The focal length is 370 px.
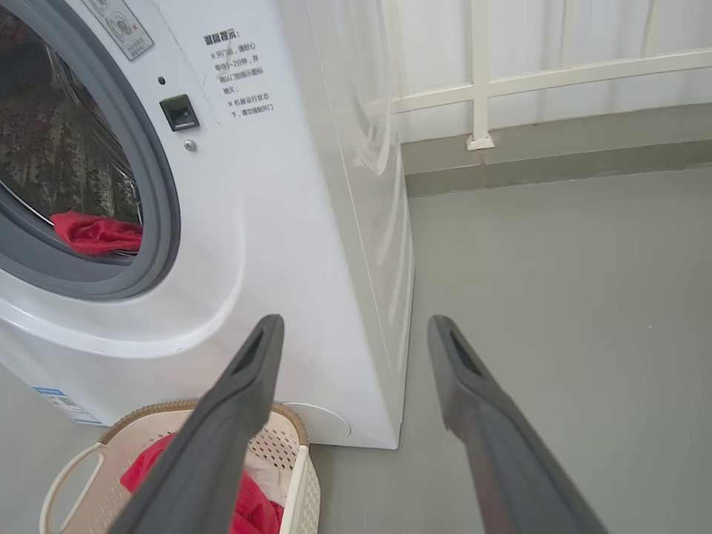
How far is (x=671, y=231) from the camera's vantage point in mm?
749

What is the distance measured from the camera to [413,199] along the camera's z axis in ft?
3.600

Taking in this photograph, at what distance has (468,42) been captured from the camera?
1.044m

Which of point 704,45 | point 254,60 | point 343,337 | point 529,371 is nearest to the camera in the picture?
point 254,60

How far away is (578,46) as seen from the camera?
100.1 centimetres

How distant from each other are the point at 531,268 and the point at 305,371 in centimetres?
55.4

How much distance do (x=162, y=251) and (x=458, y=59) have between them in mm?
1036

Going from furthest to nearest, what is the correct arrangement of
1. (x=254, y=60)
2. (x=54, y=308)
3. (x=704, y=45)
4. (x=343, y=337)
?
(x=704, y=45) > (x=54, y=308) > (x=343, y=337) > (x=254, y=60)

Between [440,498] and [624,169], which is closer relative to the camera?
[440,498]

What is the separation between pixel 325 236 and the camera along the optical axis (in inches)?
11.09

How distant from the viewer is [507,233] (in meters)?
0.868

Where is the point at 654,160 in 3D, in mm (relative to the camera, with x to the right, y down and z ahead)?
(740, -264, 936)

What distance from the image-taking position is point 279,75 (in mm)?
220

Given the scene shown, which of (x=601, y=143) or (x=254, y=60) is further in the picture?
(x=601, y=143)

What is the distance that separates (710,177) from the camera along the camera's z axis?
87.5cm

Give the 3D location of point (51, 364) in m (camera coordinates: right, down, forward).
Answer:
(-0.435, 0.138, 0.490)

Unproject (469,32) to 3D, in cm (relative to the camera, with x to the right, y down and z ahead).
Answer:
(30.1, -62.3, 102.5)

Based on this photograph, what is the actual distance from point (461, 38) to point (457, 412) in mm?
1192

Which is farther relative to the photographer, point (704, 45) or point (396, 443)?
point (704, 45)

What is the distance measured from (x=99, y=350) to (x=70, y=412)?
0.921 feet

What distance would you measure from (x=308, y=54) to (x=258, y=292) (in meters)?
0.190

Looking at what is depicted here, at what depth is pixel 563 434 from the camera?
1.535ft

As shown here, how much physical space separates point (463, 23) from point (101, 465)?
1234 millimetres
